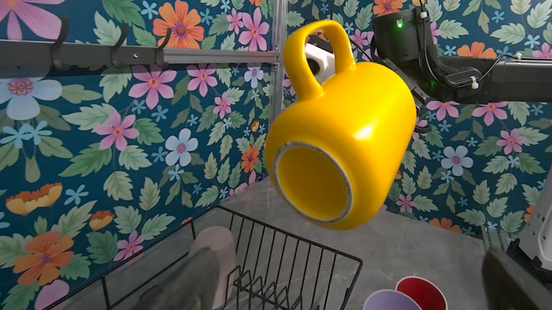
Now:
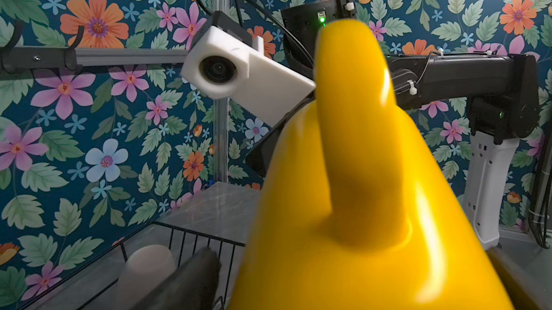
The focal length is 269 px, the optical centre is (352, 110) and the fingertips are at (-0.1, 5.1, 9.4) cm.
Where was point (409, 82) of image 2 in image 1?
[471, 78]
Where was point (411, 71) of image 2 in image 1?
[475, 69]
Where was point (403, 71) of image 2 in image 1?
[468, 68]
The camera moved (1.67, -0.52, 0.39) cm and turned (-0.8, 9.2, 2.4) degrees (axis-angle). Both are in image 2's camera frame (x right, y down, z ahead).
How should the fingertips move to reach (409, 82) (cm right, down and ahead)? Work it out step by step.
Same point in image 1: (471, 78)
Lens distortion: small, but non-square pixels can throw off triangulation
Estimated depth ≈ 32.6 cm
Right of the camera ≈ 7.0 cm
Down from the camera ≈ -3.1 cm
Offset = (right, down, depth) - fingertips = (7.0, -3.1, 32.6) - (-0.1, 5.1, 9.4) = (7.1, -8.2, 23.2) cm
Between the fingers? no
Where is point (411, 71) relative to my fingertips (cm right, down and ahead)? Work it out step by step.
Same point in image 1: (475, 69)
Lens distortion: small
Without the rotation = (475, 69) rotated by (0.8, -9.2, -2.4) degrees = (424, 64)
Parallax in x = 424 - 411 = 13 px
Pixels from centre = 424 - 352 = 72 px
Depth = (focal length · move right - pixels from centre · move ahead) / parallax = (269 · 1.67 - 72 · 0.39) / 13 = (449.23 - 28.08) / 13 = 421.15 / 13 = 32.4 cm
Right of the camera ≈ 7.1 cm
Down from the camera ≈ -4.3 cm
Offset = (right, down, depth) - fingertips = (7.1, -4.3, 32.4) - (-0.1, 5.1, 9.4) = (7.2, -9.4, 23.0) cm
Between the fingers? no
